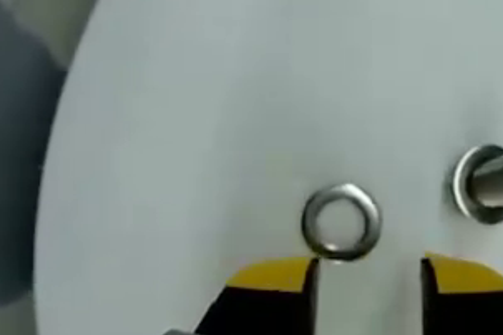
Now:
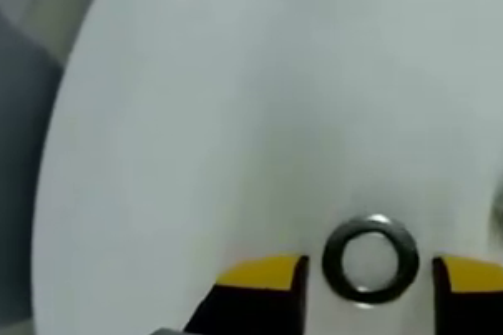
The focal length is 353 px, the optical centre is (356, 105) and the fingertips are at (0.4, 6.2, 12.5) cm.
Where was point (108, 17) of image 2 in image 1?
[112, 16]
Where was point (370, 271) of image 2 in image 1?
[339, 232]
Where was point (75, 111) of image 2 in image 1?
[80, 111]
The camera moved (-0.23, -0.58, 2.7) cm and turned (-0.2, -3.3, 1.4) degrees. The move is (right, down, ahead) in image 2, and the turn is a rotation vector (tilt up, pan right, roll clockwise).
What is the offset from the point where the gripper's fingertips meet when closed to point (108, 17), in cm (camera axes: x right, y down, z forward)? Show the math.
Same point in image 1: (112, 16)
Lens distortion: significant, but it mostly cancels in the depth
Corrected for the turn = (112, 16) rotated by (0.2, 3.3, -1.4) degrees = (139, 24)
Shift in x = 139 - 108 = 31 px
Pixels from centre = 139 - 356 = -217 px
Depth = (focal length * move right - pixels from centre * move ahead) / shift = (353 * (-0.23) - (-217) * 2.7) / 31 = (-81.19 - (-585.9)) / 31 = 504.71 / 31 = 16.3 cm
Right of the camera ≈ -14.4 cm
Down from the camera ≈ -5.1 cm
Offset = (right, down, depth) - fingertips = (-14.4, -5.1, 16.3) - (0.4, 6.2, 12.5) = (-14.8, -11.3, 3.8) cm
Between the fingers? no
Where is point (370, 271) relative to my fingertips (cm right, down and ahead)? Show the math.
Same point in image 1: (339, 232)
Lens distortion: too large to triangulate
Depth by eye ≈ 11.9 cm
Right of the camera ≈ 0.5 cm
Down from the camera ≈ 6.1 cm
Offset = (right, down, depth) - fingertips = (0.5, 6.1, 11.9) - (0.4, 6.2, 12.5) = (0.1, -0.1, -0.6) cm
Between the fingers? yes
